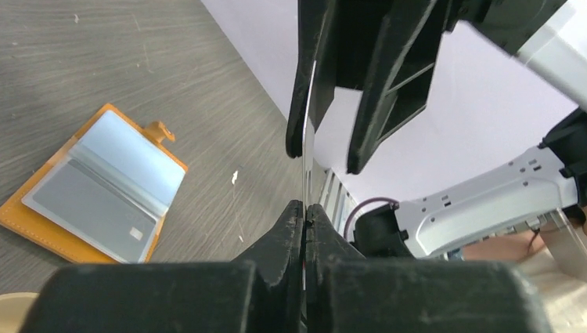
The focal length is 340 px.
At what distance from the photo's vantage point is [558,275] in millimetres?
937

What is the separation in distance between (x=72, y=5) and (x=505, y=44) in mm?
423

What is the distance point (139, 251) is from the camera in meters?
0.28

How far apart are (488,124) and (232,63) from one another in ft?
1.68

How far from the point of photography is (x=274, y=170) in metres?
0.56

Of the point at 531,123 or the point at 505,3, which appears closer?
the point at 505,3

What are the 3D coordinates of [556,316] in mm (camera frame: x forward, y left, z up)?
(882, -719, -409)

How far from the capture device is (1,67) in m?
0.28

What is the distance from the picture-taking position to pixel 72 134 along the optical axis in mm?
296

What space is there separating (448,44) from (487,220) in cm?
36.6

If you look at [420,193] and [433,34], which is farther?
[420,193]

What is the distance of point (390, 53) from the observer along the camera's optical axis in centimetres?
13.8

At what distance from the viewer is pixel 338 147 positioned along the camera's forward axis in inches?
29.18

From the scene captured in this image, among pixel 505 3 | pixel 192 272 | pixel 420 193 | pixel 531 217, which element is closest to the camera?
pixel 192 272

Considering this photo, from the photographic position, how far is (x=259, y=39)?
26.36 inches

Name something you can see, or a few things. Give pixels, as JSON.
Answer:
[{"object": "thin credit card", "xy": [305, 179]}]

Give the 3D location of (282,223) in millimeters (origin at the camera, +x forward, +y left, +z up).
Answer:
(110, 3, -19)

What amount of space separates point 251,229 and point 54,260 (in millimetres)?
225
